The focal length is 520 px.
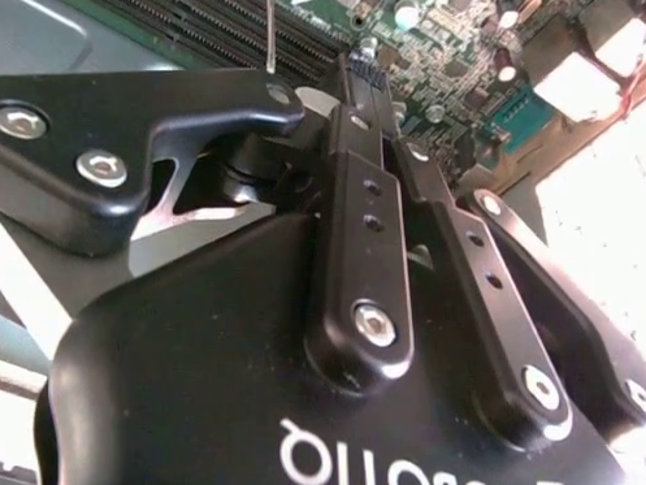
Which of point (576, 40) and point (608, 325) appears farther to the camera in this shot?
point (576, 40)

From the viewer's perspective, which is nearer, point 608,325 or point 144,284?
point 144,284

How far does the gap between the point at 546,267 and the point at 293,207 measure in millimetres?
51

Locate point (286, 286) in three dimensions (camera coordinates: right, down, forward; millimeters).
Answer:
(-5, 6, 71)

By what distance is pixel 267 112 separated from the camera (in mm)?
102

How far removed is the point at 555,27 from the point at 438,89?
4.7 cm

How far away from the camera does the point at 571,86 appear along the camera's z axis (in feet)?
0.590

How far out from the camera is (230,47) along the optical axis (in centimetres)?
21.1

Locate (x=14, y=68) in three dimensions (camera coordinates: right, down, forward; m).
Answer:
(-0.110, -0.063, 0.180)

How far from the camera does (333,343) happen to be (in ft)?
0.197

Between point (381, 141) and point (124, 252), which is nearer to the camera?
point (124, 252)

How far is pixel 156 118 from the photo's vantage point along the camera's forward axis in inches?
3.29

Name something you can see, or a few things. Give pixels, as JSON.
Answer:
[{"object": "thin silvery upright wire lever", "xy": [271, 25]}]

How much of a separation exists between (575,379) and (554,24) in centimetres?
14.7

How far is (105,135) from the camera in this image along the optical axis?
0.247 feet

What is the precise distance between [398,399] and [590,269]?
0.417 feet

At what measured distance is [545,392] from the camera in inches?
2.70

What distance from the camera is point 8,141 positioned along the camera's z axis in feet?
0.216
